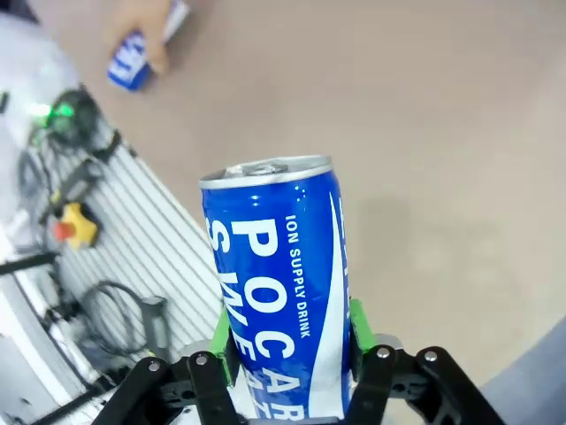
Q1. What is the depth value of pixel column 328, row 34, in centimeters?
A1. 29.9 cm.

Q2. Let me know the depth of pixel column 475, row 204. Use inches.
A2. 10.9 in.

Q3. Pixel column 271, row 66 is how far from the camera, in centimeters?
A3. 32.3 cm.

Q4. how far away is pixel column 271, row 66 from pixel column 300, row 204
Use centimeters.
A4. 28.2 cm.

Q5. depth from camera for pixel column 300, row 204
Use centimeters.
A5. 9.3 cm.

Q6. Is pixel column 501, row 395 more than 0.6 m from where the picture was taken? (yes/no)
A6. Yes.

